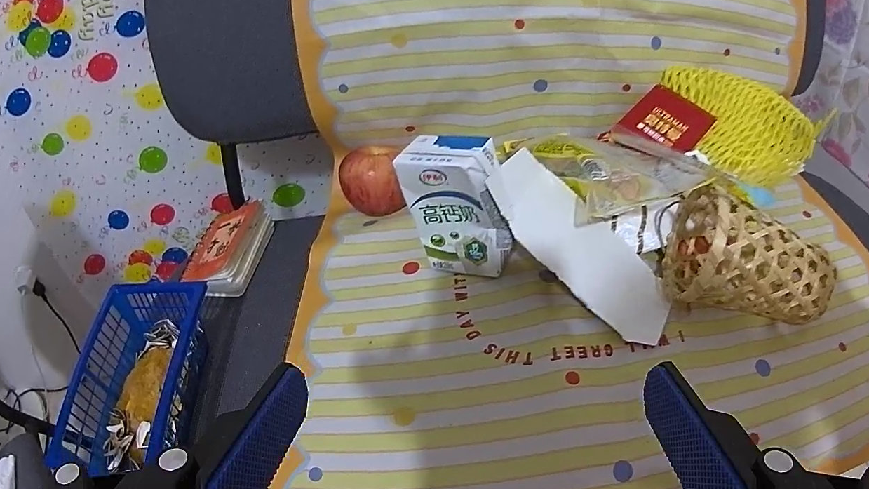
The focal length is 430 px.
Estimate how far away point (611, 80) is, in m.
0.41
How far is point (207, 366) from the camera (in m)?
0.30
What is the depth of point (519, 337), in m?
0.30
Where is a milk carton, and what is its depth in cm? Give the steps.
Pixel: (456, 212)
Edge pixels: (438, 135), (469, 275)
Apparent size = sqrt((469 - 438)**2 + (275 - 135)**2) = 143 px
Real size ~ 11.4 cm
Depth = focal length * real size / apparent size = 430 * 11.4 / 143 = 34.3 cm
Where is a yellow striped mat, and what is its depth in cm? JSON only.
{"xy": [469, 437], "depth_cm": 25.2}
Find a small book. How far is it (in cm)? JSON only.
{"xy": [231, 241], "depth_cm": 37.1}
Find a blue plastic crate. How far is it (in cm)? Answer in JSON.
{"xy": [119, 371], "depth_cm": 26.0}
